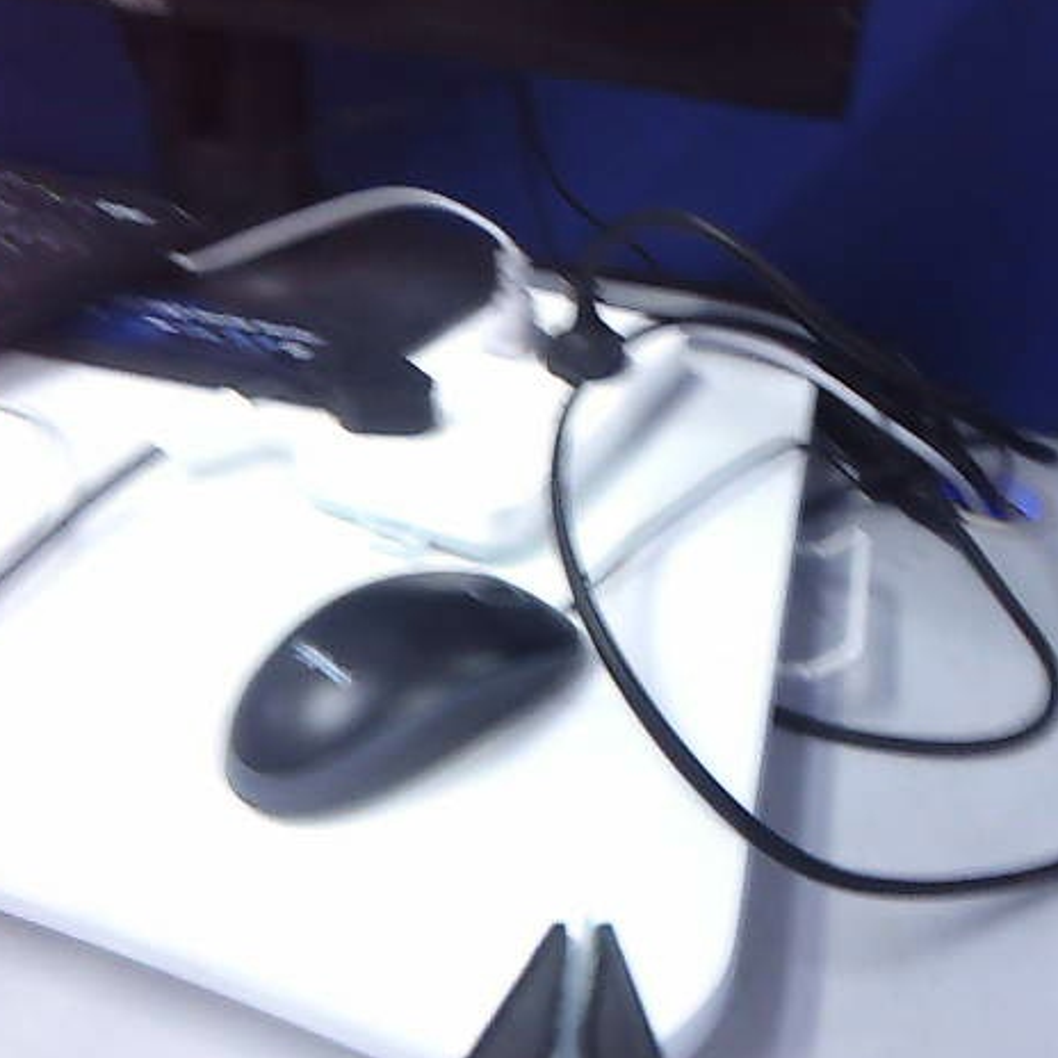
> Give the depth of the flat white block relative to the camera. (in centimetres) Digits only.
39.1
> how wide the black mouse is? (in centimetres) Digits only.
5.6
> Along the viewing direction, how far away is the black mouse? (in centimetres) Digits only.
28.3
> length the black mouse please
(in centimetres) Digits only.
9.9
